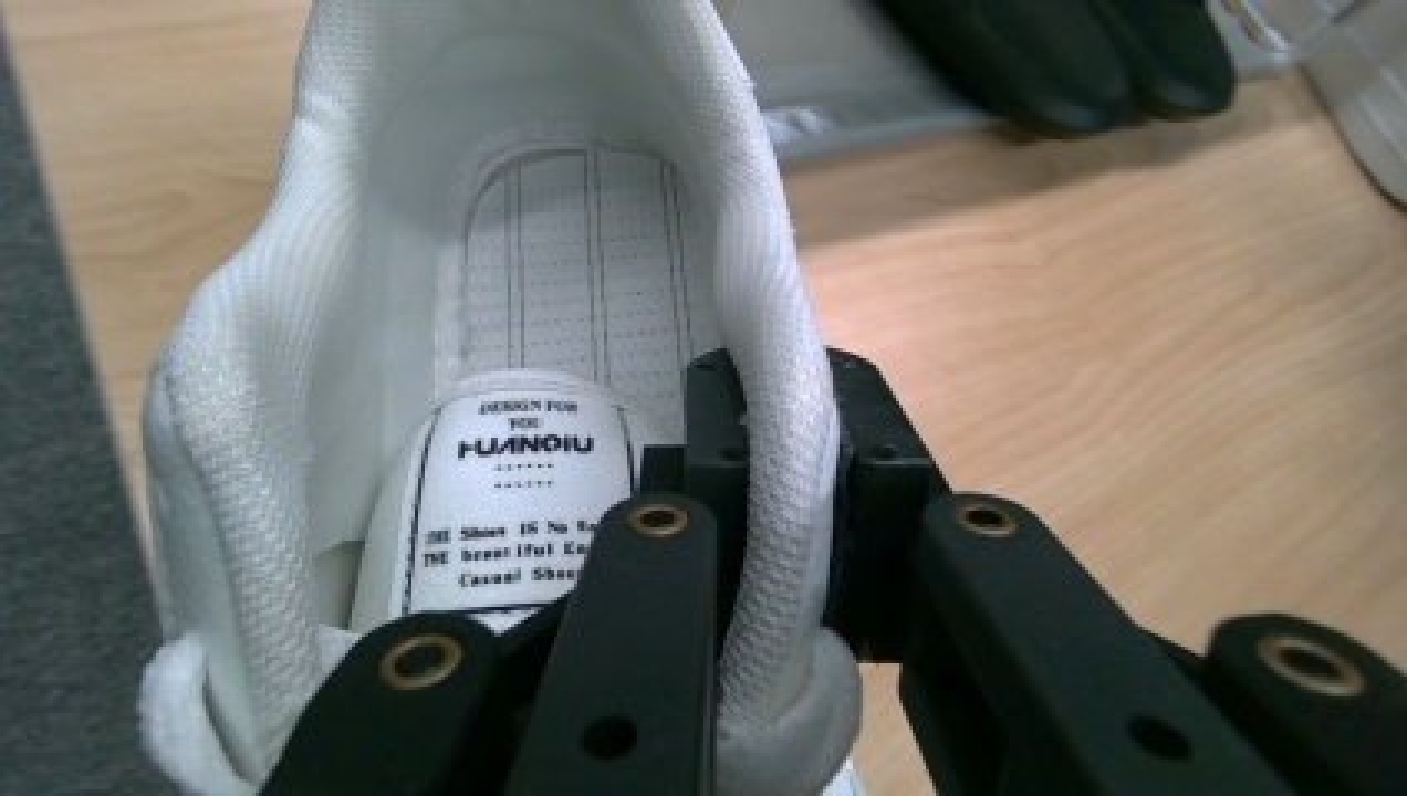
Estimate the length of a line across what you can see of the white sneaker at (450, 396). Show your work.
Real size ~ 8.0 cm
Endpoints: (150, 396), (831, 396)
Apparent size = 831 - 150 = 681 px
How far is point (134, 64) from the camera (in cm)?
21.0
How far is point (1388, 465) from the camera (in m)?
0.343
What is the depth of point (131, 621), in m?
0.696
